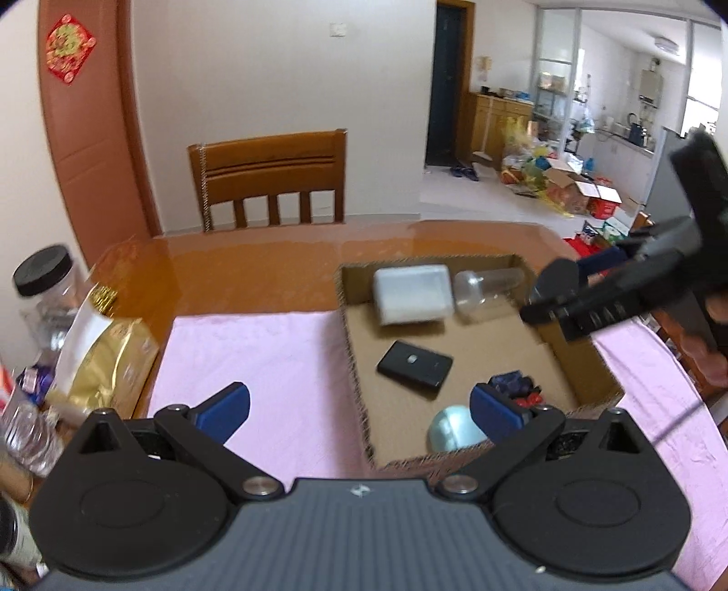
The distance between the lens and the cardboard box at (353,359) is 28.3cm.
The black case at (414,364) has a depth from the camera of 33.2cm.
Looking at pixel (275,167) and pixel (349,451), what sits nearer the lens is pixel (349,451).
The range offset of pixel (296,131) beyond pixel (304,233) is 119.2cm.
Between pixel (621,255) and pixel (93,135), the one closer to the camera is pixel (621,255).
